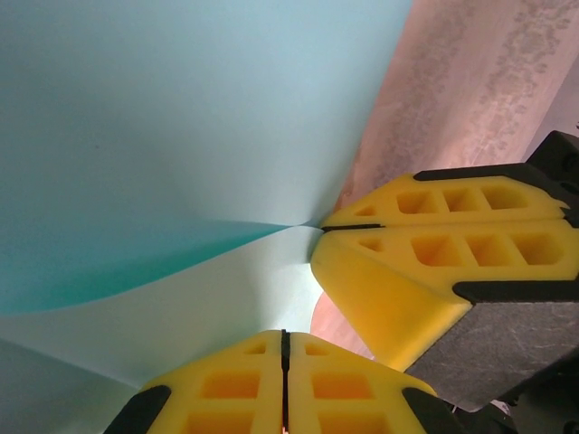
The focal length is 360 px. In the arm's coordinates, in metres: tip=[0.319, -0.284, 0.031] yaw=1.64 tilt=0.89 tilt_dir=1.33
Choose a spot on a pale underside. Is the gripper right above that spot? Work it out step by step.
Pale underside: pixel (209, 308)
Going straight down, the gripper lands at: (247, 319)
Offset right in the image ≈ -0.010 m
Offset up in the image ≈ 0.016 m
Image right, in the arm's axes = (cos(yaw), sin(yaw)) = (cos(1.64), sin(1.64)) = (-0.069, 0.998)
Image up, in the arm's axes = (-sin(yaw), cos(yaw)) = (-0.998, -0.069)
Move = offset right × image right + offset up × image up = -0.010 × (-0.069, 0.998) + 0.016 × (-0.998, -0.069) = (-0.015, -0.011) m
New position = tip + move = (0.319, -0.284) + (-0.015, -0.011) = (0.304, -0.295) m
Length of the move = √((-0.015)² + (-0.011)²) = 0.019 m
Lined up (within 0.02 m)? 0.019 < 0.02, so yes
